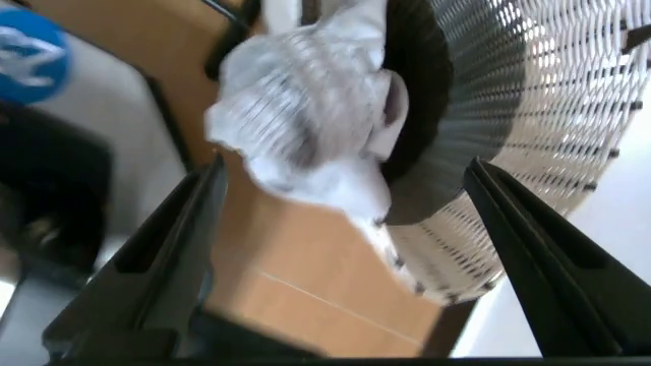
In camera coordinates, the spot at (x=233, y=237) has a depth of 647 millimetres.
From the viewpoint of this photo, the spot at (x=629, y=259) is 556 millimetres away.
Depth-wise, the spot at (x=146, y=39) exceeds the spot at (x=488, y=272) by 260 millimetres.
